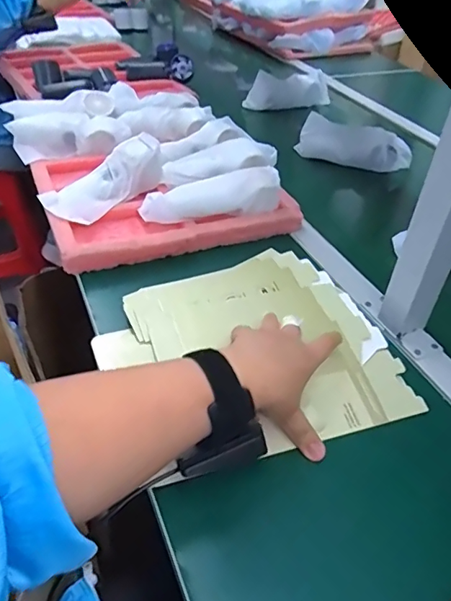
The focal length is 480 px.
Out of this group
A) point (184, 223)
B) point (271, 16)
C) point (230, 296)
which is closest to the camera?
point (230, 296)

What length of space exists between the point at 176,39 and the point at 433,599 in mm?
2283

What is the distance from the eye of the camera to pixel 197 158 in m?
0.724

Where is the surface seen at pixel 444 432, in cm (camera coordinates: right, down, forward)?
(20.3, 12.2, 44.7)

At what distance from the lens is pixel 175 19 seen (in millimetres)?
2060

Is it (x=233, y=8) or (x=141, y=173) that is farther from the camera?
(x=233, y=8)

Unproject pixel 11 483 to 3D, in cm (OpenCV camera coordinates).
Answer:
(-11.3, 9.6, 25.5)

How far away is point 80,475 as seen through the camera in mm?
297

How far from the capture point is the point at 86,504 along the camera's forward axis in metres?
0.307

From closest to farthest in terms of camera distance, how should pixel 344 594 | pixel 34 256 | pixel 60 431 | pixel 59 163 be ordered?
1. pixel 60 431
2. pixel 344 594
3. pixel 59 163
4. pixel 34 256

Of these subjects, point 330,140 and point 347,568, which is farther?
point 330,140

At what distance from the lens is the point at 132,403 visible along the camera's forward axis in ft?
1.013

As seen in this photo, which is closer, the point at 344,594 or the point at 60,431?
the point at 60,431

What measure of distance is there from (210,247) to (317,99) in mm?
644

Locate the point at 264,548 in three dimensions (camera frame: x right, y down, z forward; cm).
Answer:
(3.3, 20.9, 40.8)

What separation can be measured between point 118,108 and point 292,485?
69.7 centimetres

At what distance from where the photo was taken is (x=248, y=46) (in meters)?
1.576

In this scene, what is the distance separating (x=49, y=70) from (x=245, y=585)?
0.957 meters

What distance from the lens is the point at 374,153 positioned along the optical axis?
0.860m

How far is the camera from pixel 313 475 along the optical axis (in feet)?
1.425

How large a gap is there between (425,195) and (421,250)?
5.5cm

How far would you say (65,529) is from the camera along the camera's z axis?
10.77 inches

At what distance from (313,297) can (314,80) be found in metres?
0.726
